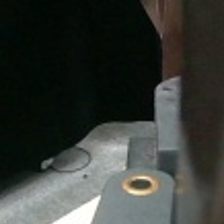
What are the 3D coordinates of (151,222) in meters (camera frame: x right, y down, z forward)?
(0.006, 0.017, 0.068)

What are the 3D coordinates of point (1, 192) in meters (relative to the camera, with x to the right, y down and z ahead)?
(-0.416, 0.303, 1.787)

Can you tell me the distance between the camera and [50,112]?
1.71 m

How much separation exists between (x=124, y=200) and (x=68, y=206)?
158.9cm

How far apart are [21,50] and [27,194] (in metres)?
0.55

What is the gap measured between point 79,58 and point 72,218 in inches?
43.93

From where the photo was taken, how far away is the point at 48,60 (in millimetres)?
1622

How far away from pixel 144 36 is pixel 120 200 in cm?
158.1

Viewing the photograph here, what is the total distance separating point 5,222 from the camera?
5.261 ft

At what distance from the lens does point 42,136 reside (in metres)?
1.72

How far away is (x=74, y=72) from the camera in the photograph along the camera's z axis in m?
1.71

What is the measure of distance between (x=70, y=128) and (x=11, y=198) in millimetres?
337

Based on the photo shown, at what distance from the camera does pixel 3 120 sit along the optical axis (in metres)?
1.59

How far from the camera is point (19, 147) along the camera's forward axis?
5.487 ft

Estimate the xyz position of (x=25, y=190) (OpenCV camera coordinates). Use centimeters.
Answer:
(-32.0, 29.4, 176.7)

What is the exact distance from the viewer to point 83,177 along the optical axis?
1.77m

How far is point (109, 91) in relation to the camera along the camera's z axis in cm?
183.7
